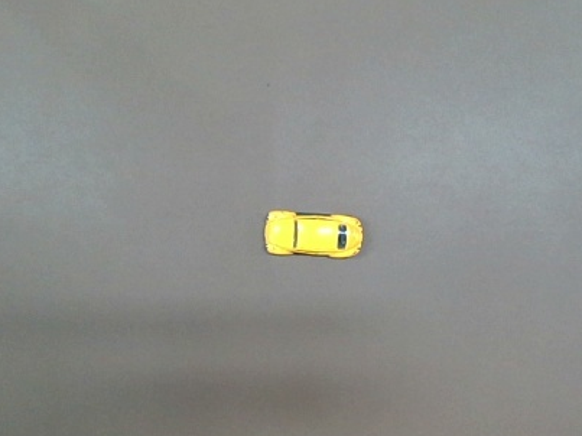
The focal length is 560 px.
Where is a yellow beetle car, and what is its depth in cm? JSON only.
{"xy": [314, 234], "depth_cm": 58.9}
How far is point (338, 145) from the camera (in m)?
0.61
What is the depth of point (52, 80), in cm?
61.9
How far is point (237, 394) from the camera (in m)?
0.66
